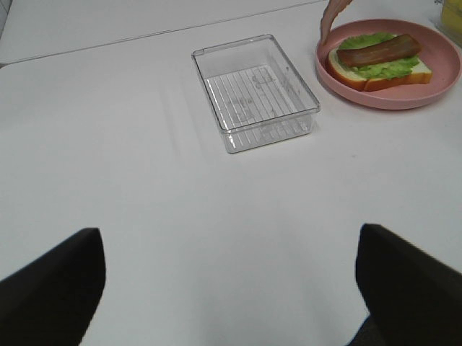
### Tell me how wide the tray is. (Unit: millimeters) A rough figure will do.
139 mm

### The tray is how far from the camera (millimeters)? A rough figure will do.
559 mm

